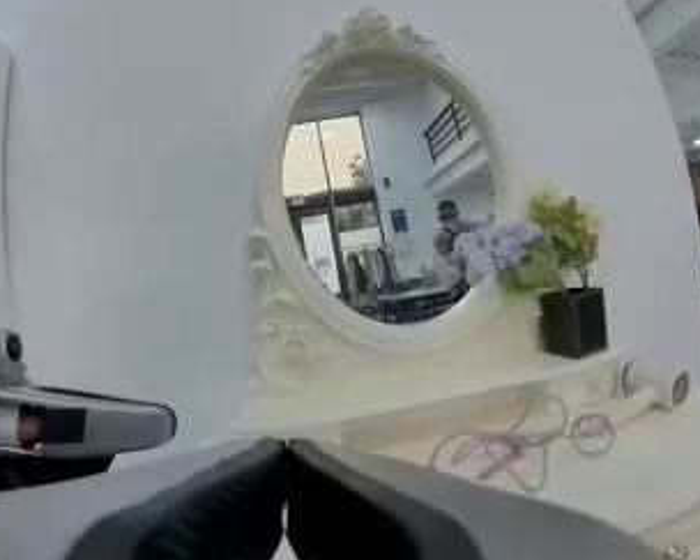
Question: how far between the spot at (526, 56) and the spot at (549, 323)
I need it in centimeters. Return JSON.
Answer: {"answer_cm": 62.3}

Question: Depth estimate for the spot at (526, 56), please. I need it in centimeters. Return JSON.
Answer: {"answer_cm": 73.4}

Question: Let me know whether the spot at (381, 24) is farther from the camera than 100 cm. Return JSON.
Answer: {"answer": false}

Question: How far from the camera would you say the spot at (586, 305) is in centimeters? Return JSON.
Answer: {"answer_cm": 62.3}

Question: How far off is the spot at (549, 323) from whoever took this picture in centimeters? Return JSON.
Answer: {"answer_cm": 68.8}

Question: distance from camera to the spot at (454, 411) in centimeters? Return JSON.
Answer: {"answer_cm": 61.4}

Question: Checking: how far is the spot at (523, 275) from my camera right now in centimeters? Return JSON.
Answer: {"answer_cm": 62.3}

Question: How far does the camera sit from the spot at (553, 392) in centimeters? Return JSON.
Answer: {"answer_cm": 61.7}

